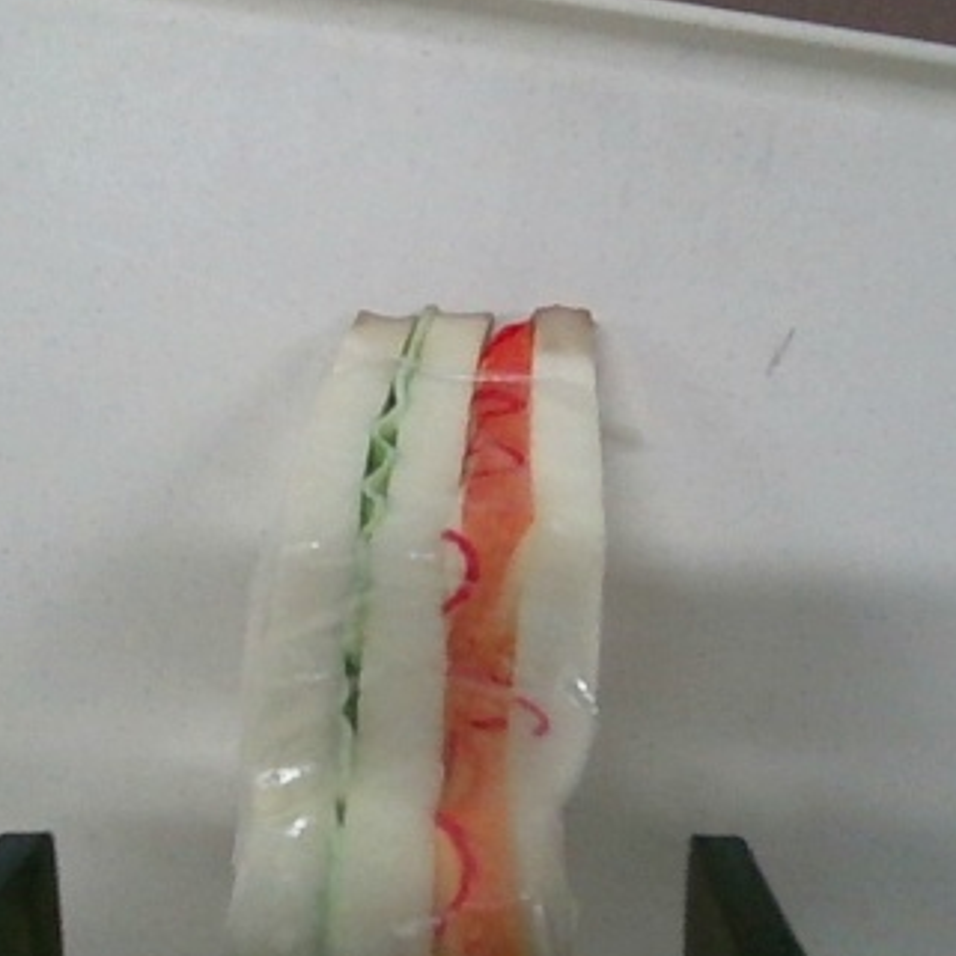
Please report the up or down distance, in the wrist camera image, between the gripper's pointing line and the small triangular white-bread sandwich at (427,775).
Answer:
Up: 1.8cm
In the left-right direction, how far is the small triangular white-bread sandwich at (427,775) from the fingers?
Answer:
Right: 0.7cm
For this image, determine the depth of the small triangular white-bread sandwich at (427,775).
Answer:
14.9cm
